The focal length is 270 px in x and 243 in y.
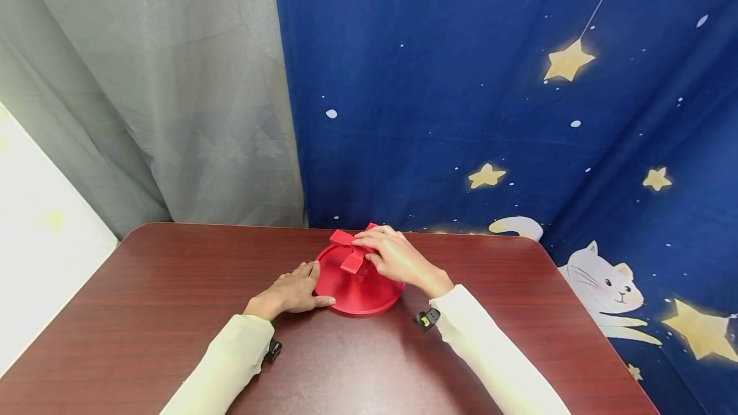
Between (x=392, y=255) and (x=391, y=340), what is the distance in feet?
0.64

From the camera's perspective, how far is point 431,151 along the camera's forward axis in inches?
20.32

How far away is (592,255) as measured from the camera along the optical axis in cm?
56.7

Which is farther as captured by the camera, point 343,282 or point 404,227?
point 404,227

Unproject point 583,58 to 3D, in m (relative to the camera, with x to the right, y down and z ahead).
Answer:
(0.318, -0.252, 0.417)

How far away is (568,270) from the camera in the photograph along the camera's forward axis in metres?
0.63

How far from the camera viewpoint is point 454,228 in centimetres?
70.6

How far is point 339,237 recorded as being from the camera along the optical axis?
1.684ft

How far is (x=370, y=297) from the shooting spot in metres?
0.54

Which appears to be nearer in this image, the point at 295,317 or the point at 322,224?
the point at 295,317

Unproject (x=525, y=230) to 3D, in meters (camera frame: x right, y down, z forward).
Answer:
(0.400, 0.070, 0.729)

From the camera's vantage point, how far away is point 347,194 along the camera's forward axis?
59.2 cm

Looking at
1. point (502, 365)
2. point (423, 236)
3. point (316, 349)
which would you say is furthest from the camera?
point (423, 236)

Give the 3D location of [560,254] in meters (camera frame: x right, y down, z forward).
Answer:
(0.457, 0.131, 0.676)

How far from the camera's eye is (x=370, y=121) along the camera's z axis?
464mm

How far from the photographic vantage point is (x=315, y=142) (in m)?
0.49

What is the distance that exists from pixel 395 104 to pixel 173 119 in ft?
1.23

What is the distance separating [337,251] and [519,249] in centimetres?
47.4

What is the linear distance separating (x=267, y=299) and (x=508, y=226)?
0.61 metres

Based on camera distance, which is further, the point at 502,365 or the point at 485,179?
the point at 485,179

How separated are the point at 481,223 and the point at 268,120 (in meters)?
0.55

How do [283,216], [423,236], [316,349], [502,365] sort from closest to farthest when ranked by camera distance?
[502,365] → [316,349] → [283,216] → [423,236]

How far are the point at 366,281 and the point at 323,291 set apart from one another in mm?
90
